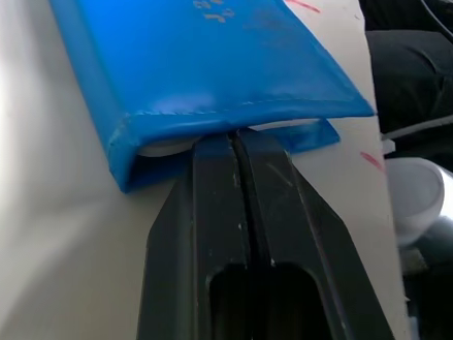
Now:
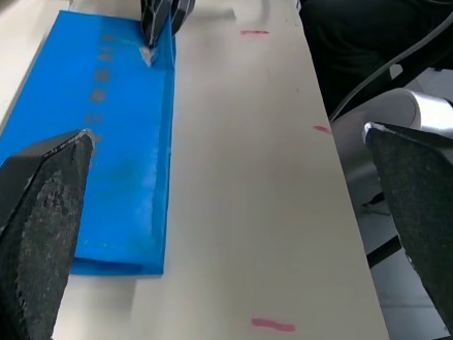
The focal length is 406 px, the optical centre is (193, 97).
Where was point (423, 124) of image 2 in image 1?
[444, 212]
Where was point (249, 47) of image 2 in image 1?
hidden
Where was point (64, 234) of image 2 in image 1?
on the gripper
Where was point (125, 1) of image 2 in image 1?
out of view
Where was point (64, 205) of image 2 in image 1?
on the gripper
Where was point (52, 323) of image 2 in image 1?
on the gripper
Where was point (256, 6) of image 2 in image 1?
out of view
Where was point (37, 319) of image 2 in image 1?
on the gripper
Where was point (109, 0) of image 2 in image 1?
out of view
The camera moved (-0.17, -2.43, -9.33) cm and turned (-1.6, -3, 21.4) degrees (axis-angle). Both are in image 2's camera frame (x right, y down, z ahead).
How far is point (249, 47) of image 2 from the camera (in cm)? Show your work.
In image 1: hidden, so can't triangulate
Depth by eye ≈ 27.8 cm
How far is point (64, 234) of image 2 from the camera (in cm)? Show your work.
In image 1: it moves with the camera, so can't triangulate
Depth by eye ≈ 8.1 cm
